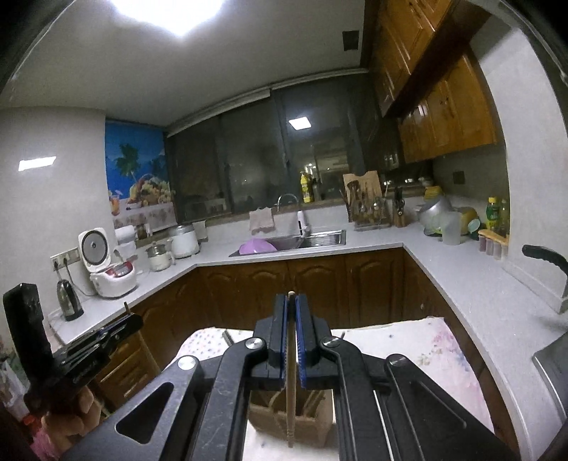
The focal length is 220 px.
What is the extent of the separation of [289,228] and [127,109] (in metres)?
1.924

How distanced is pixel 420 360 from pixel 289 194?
158.8cm

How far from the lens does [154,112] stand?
1585mm

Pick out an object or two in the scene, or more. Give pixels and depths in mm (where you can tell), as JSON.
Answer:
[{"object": "paler chopstick", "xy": [291, 383]}, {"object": "wooden utensil holder", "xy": [315, 427], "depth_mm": 233}]

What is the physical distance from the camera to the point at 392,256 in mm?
1177

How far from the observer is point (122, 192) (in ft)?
5.004

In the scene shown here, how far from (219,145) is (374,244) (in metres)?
1.787

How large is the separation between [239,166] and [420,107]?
1676 mm

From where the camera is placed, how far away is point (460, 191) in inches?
44.67

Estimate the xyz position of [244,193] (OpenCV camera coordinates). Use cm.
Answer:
(-43.4, -49.2, 207.2)

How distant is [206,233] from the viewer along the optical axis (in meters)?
2.081

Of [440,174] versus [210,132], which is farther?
[210,132]

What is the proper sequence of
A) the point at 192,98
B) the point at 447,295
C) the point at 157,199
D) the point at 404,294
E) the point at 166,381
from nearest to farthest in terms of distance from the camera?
the point at 166,381 < the point at 447,295 < the point at 404,294 < the point at 192,98 < the point at 157,199

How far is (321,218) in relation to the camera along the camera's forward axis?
176.1 centimetres

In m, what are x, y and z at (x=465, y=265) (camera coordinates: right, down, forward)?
(0.709, 0.087, 0.664)

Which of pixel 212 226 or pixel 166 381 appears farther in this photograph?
pixel 212 226

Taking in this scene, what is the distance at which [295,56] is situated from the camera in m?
1.269

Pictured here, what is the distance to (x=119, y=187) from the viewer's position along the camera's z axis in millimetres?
1490
